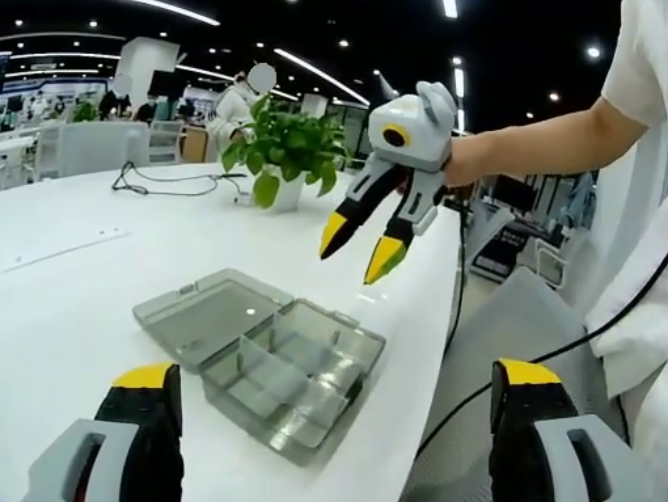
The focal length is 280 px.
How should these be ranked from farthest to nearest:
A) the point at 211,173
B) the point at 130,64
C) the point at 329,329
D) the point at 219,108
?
the point at 130,64
the point at 219,108
the point at 211,173
the point at 329,329

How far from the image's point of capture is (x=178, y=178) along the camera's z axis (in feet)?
2.789

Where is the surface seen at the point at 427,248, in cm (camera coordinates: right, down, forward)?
(27.6, -0.7, 78.3)

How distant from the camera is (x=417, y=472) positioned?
190 millimetres

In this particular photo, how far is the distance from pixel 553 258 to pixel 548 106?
3.338 meters

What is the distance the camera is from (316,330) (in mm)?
318

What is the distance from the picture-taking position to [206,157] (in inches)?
156.72

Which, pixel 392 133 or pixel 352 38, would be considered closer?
pixel 392 133

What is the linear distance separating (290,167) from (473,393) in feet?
2.059

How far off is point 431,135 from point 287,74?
229.37 inches

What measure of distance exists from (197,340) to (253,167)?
52.6cm

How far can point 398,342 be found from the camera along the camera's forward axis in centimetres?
35.9

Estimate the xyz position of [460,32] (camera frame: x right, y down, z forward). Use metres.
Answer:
(1.679, -2.877, 2.495)

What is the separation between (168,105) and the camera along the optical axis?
2.793 m

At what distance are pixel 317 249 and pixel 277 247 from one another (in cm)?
8.7

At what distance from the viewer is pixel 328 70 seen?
450.7 cm

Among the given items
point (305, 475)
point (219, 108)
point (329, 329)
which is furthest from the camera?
point (219, 108)

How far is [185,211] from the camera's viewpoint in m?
0.595

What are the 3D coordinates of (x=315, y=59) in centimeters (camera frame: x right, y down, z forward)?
(-35.3, -356.0, 424.7)

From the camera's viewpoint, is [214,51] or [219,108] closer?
[219,108]

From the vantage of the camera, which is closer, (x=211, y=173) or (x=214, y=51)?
(x=211, y=173)

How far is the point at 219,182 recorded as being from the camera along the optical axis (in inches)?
36.30

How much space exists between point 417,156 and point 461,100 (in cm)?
545.0
